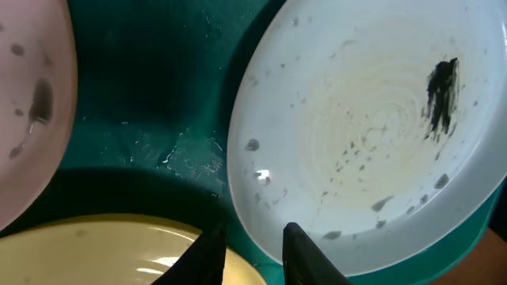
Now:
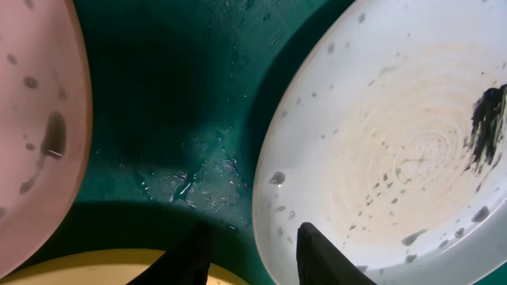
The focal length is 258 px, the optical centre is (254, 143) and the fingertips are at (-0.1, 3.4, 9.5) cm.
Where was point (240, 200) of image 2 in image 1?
[218, 167]
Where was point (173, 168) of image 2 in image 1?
[154, 135]
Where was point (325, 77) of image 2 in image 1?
[291, 49]
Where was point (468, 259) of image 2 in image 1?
[431, 222]
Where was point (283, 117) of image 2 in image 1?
[254, 86]
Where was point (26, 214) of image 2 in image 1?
[16, 177]
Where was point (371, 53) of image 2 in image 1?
[331, 27]
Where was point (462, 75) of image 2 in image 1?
[415, 50]
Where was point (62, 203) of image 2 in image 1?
[51, 167]
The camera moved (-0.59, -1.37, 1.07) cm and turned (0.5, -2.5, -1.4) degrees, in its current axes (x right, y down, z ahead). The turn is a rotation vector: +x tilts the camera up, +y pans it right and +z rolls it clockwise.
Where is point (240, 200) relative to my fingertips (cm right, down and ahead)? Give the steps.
Match in image 1: (218, 167)
Lens distortion: small
Corrected for the turn = (218, 167) rotated by (-0.5, 2.5, 1.4) degrees = (229, 168)
Disparity in y = 168 - 200 = -32 px
Pixels from centre = 168 - 143 = 25 px
Depth = (focal length × move down - pixels from centre × move ahead) / disparity = (258 × (-1.37) - 25 × 1.07) / (-32) = (-353.46 - 26.75) / (-32) = -380.21 / (-32) = 11.9 cm
Right of the camera = (x - centre x) × depth / focal length = (240 - 254) × 11.9 / 258 = -0.6 cm
Down from the camera = (y - centre y) × depth / focal length = (200 - 143) × 11.9 / 258 = 2.6 cm
From the fingertips = (right, down, depth) - fingertips = (-0.6, 2.6, 11.9) - (-0.1, 3.4, 9.5) = (-0.5, -0.8, 2.4) cm
If I closed now, would that point be between the fingertips? no
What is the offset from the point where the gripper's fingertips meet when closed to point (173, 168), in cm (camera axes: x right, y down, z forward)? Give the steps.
Match in image 1: (154, 135)
Lens distortion: small
Corrected for the turn = (154, 135) rotated by (-0.5, 2.5, 1.4) degrees = (167, 135)
Disparity in y = 135 - 168 = -33 px
Pixels from centre = 135 - 143 = -8 px
Depth = (focal length × move down - pixels from centre × move ahead) / disparity = (258 × (-1.37) - (-8) × 1.07) / (-33) = (-353.46 - (-8.56)) / (-33) = -344.9 / (-33) = 10.5 cm
Right of the camera = (x - centre x) × depth / focal length = (173 - 254) × 10.5 / 258 = -3.3 cm
Down from the camera = (y - centre y) × depth / focal length = (168 - 143) × 10.5 / 258 = 1.0 cm
From the fingertips = (right, down, depth) - fingertips = (-3.3, 1.0, 10.5) - (-0.1, 3.4, 9.5) = (-3.2, -2.4, 1.0) cm
If I closed now, would that point be between the fingertips? no
